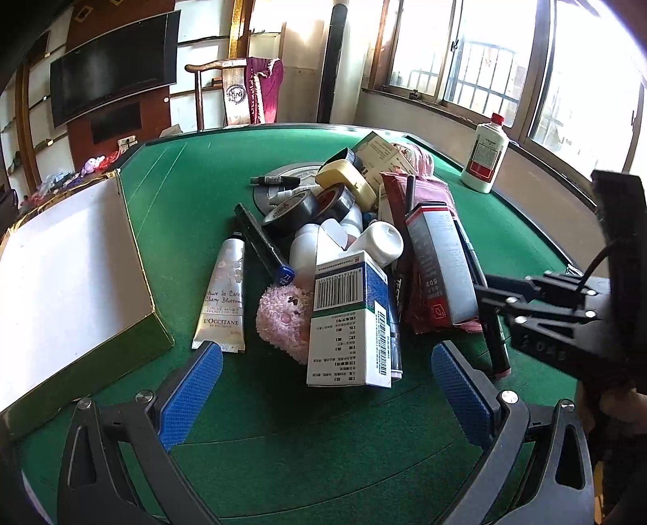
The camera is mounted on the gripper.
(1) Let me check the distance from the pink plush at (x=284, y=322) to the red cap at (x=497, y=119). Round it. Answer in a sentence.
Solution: The actual distance between the pink plush at (x=284, y=322) and the red cap at (x=497, y=119) is close to 22 in.
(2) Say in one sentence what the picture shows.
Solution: A black gripper with blue pads is open in front of a cluttered pile of small boxes, bottles, tapes and other items on a green table.
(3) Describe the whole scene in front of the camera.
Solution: A green table holds a pile of small items, including cartons, rolls of tape, white bottles, pens, a cream-coloured tube and a fluffy pink object, with an open box to the left and a white bottle with a red cap near the windows. Two black gripper fingers with blue pads reach in from the bottom, and another black mechanical device is visible on the right. Behind the table are bright windows, a wall-mounted TV and a chair with cloth draped over it.
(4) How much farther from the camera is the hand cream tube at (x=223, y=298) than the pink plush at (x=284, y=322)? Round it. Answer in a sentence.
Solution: The hand cream tube at (x=223, y=298) is more remote from the camera than the pink plush at (x=284, y=322) by 1 in.
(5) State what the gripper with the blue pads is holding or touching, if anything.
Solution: The gripper is open and isn't holding anything.
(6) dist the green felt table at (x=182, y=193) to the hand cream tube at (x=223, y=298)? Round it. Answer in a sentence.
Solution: As the crow flies, the green felt table at (x=182, y=193) to the hand cream tube at (x=223, y=298) is 9 in.
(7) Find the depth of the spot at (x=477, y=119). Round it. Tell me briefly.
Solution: The depth of the spot at (x=477, y=119) is 40 in.
